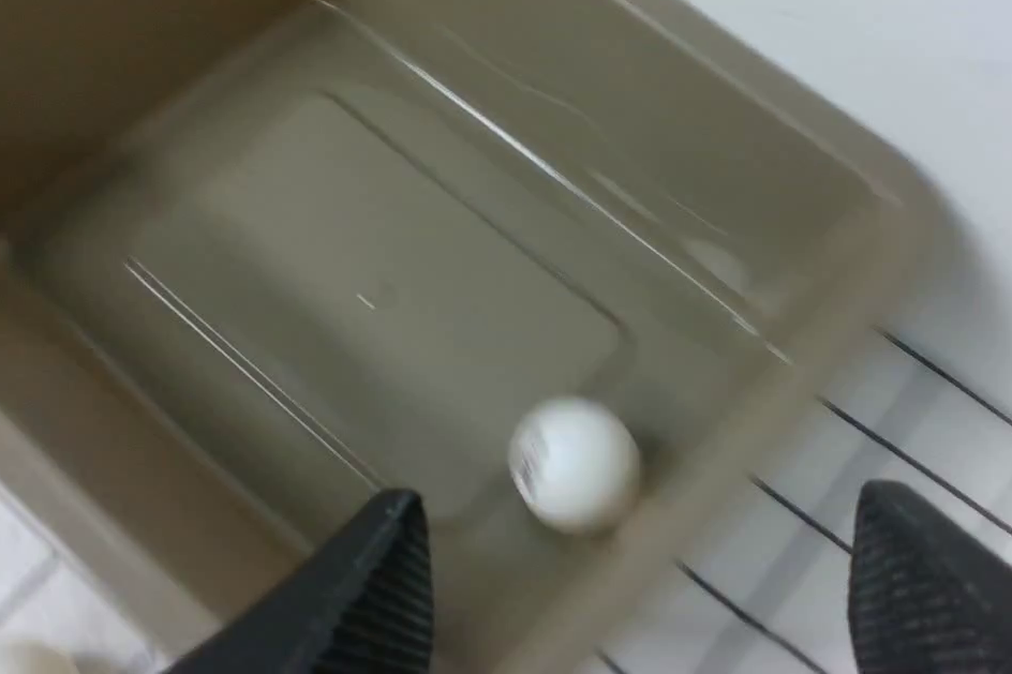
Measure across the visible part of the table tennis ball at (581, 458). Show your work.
Physical size ≈ 3.7 cm
Edges: (531, 509), (619, 421)
Size in pixels = √((619 - 531)² + (509 - 421)²) = 124 px
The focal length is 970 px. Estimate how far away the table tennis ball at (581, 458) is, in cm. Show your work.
Depth = focal length · physical size / size in pixels = 970 · 3.7 / 124 = 28.9 cm
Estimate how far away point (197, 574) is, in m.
0.234
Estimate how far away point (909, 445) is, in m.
0.330
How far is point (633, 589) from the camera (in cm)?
23.3
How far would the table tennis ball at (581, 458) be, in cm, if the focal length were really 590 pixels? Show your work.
Depth = focal length · physical size / size in pixels = 590 · 3.7 / 124 = 17.6 cm
